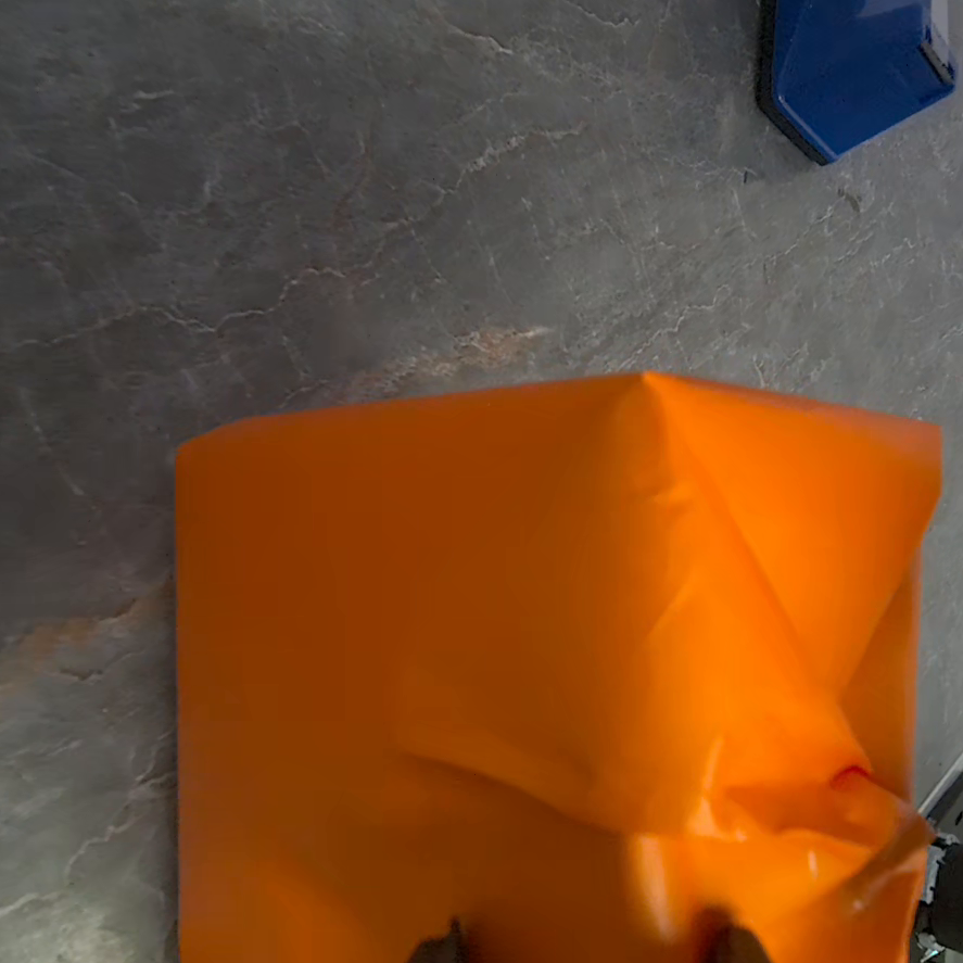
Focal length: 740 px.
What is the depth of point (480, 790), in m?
0.088
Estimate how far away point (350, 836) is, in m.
0.108
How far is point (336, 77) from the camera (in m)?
0.190
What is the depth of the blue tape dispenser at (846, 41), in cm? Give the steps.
True size ≈ 7.5 cm
Opposite edges: (761, 39), (948, 44)
Size in pixels = √((948 − 761)² + (44 − 39)²) = 187 px
Depth = focal length × true size / size in pixels = 740 × 7.5 / 187 = 29.7 cm
